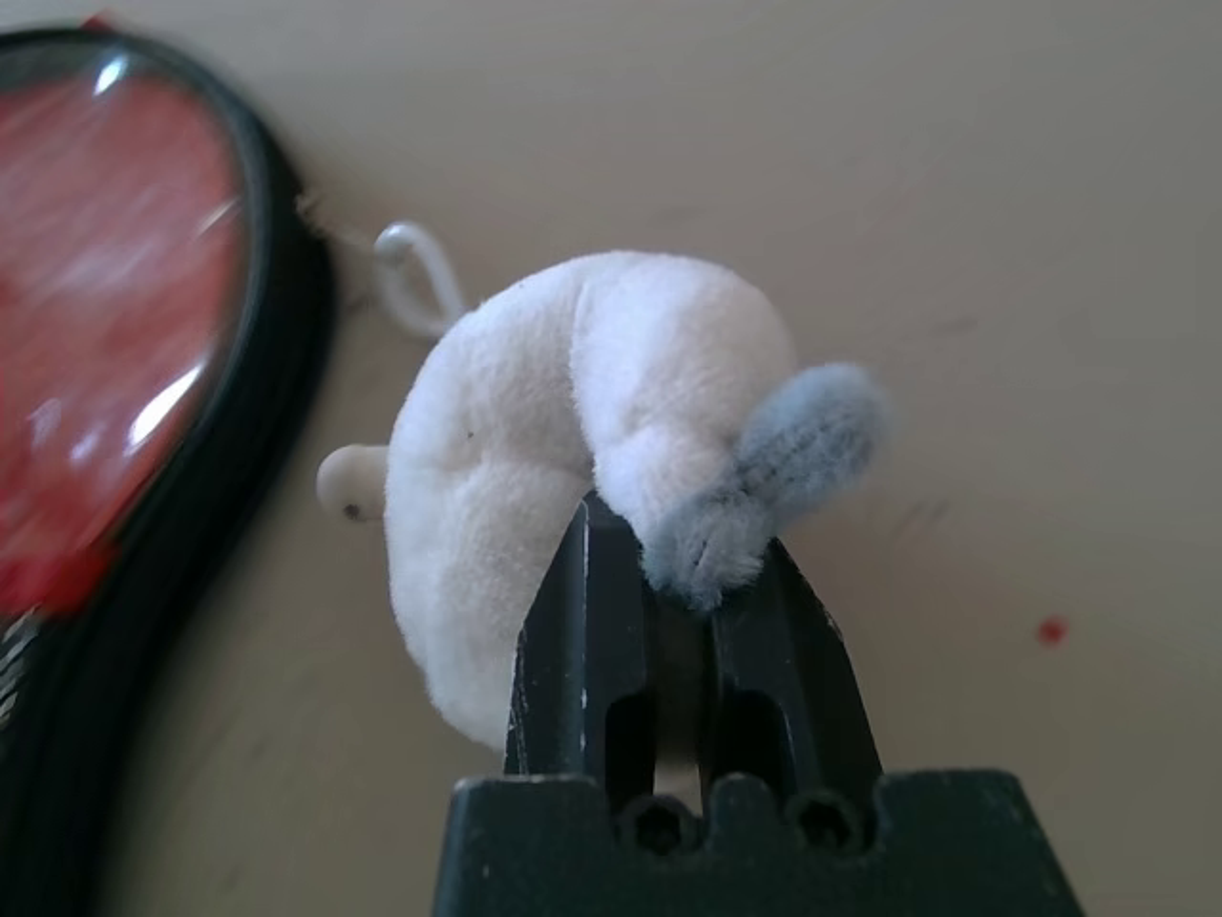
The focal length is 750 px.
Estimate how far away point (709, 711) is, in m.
0.086
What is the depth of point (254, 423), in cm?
16.5
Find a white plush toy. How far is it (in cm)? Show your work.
Position in the image: (478, 400)
Edge pixels: (389, 597), (783, 326)
Apparent size = sqrt((783 - 389)^2 + (597 - 326)^2) = 478 px
True size: about 7.8 cm
Depth = focal length * true size / apparent size = 750 * 7.8 / 478 = 12.2 cm
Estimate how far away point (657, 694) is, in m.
0.084
